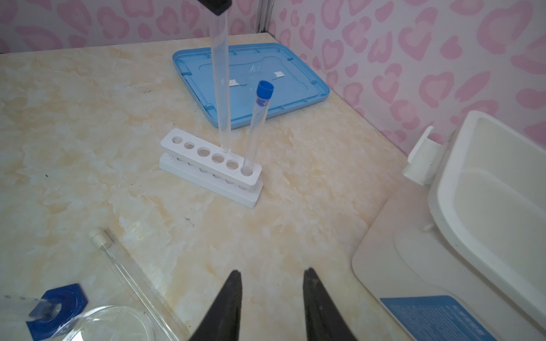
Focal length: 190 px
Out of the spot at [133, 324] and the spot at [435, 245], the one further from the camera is the spot at [133, 324].
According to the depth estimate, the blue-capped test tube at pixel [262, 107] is 19.5 cm from the camera.
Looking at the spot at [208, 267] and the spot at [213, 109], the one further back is the spot at [213, 109].
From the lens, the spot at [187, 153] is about 25.9 cm away.
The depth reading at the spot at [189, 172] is 28.5 cm.
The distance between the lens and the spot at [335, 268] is 27.3 cm.
